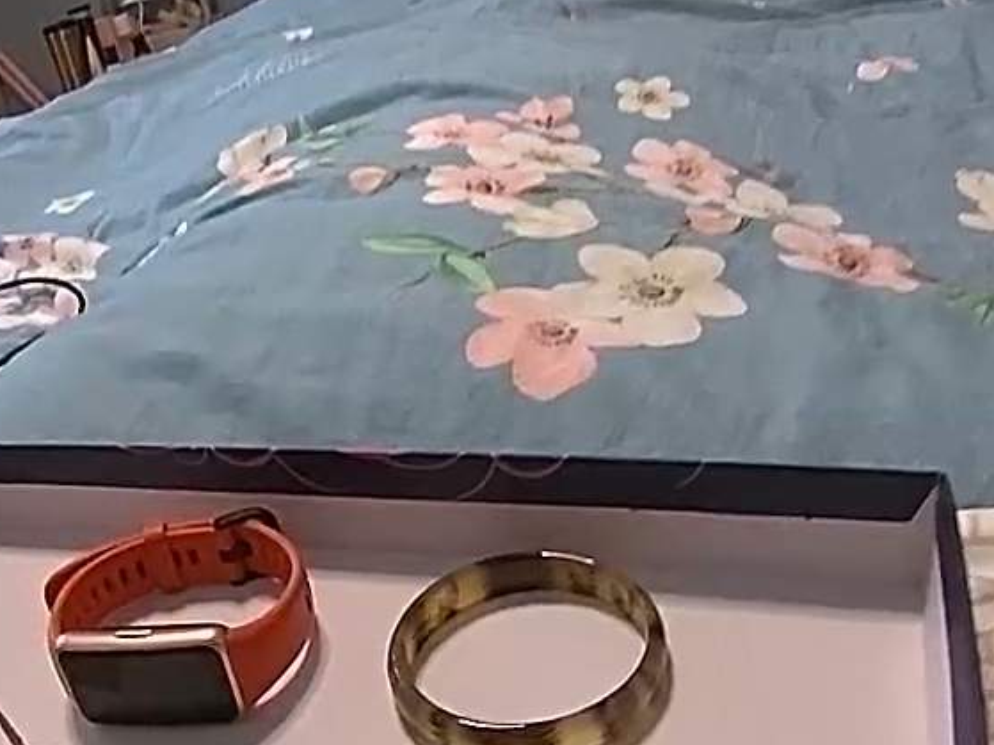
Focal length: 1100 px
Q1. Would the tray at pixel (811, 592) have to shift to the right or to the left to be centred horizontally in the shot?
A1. Left

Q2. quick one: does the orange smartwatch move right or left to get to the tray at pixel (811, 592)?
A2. Right

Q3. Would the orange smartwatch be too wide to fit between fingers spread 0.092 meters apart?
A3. No

